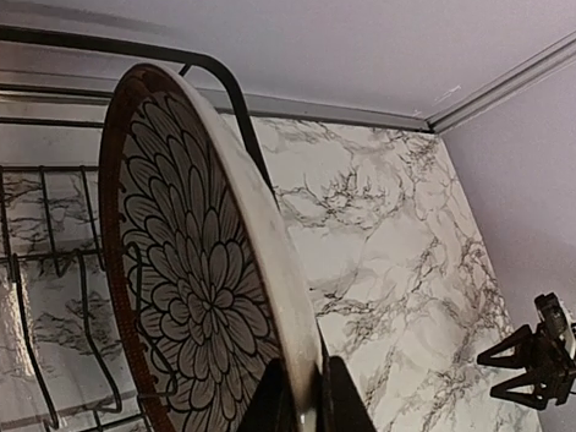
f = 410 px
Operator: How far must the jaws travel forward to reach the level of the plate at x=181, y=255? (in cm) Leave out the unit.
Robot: 7.6
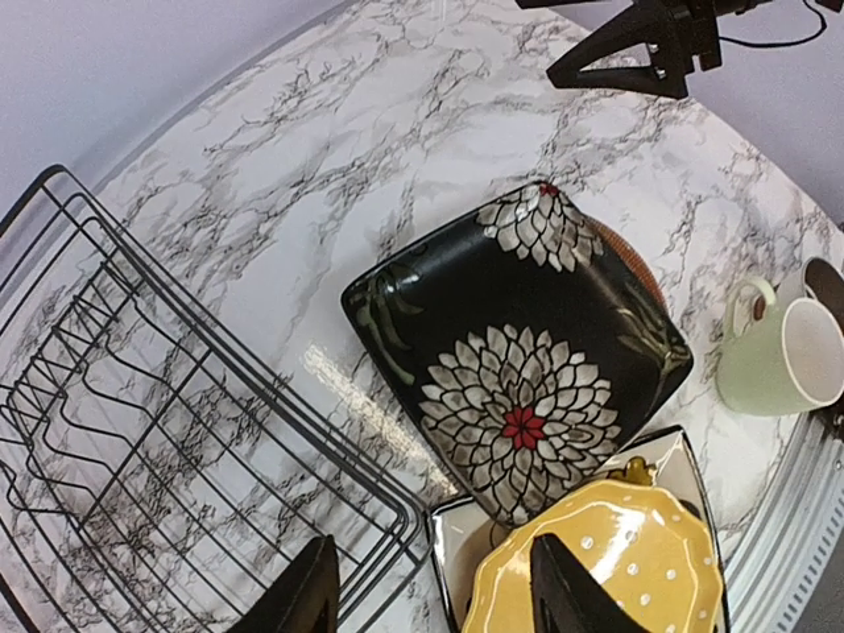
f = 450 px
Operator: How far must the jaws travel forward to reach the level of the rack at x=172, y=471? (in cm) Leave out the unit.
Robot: 16.4
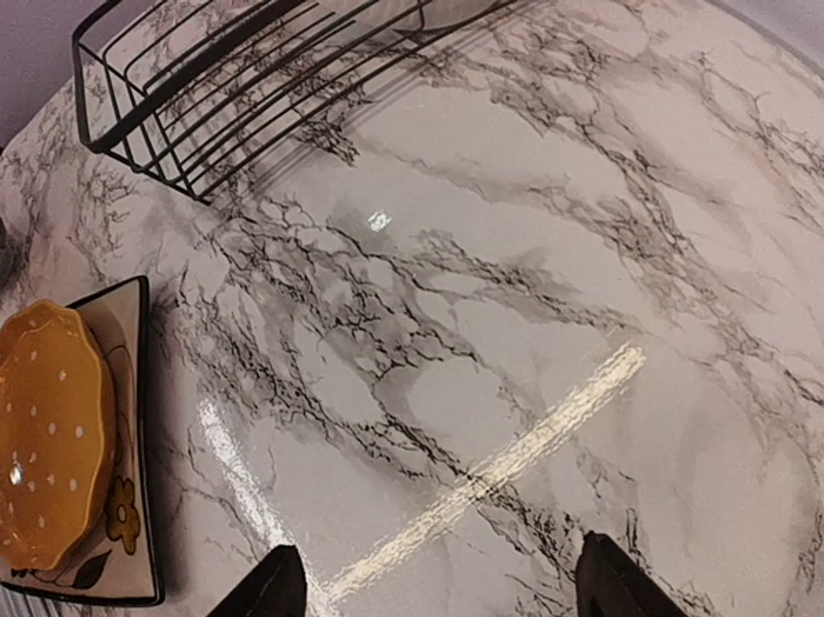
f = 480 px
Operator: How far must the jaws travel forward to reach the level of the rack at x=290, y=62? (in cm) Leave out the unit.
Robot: 35.0
